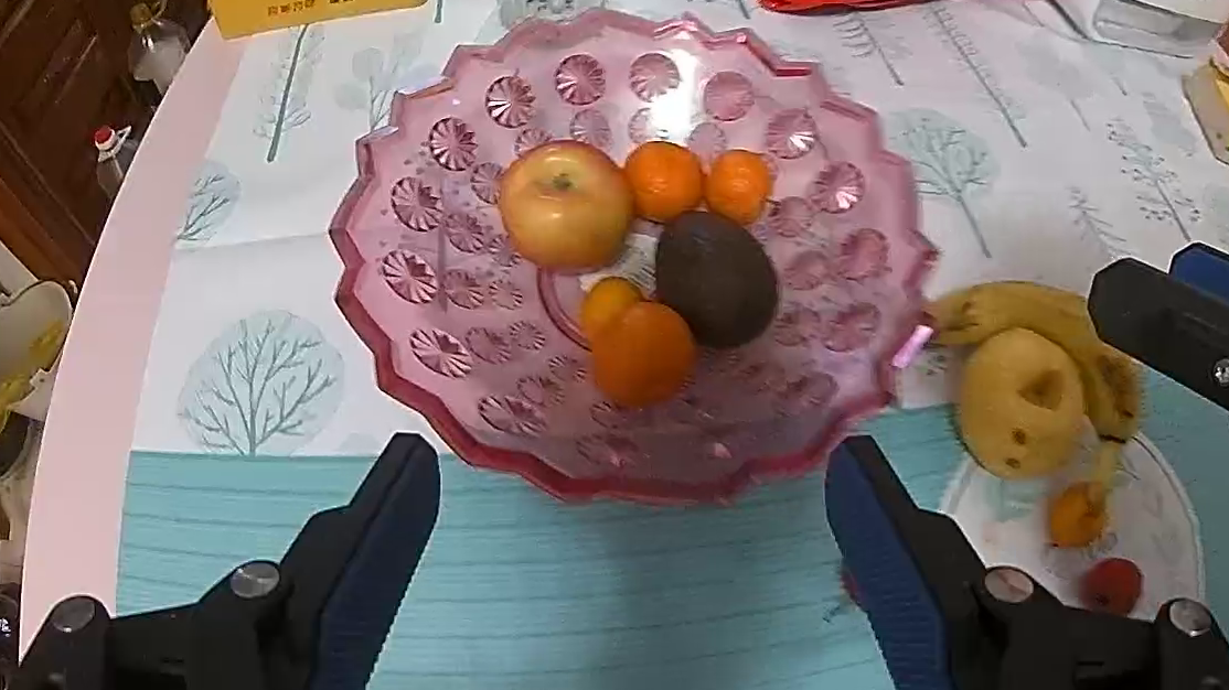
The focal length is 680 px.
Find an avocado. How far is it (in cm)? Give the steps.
Location: (717, 279)
Edges: (665, 224), (764, 331)
Span in the image = √((764 - 665)² + (331 - 224)²) = 146 px
Actual span ≈ 6.8 cm
Depth = focal length · actual span / span in the image = 680 · 6.8 / 146 = 31.7 cm
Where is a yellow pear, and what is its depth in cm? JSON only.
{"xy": [1025, 399], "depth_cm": 27.4}
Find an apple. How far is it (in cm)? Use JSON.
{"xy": [565, 205], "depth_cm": 30.9}
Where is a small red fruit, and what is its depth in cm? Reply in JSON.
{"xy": [1111, 581], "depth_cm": 24.4}
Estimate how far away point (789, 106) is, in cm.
36.3
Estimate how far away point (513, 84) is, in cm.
36.6
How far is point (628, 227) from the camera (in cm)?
32.9
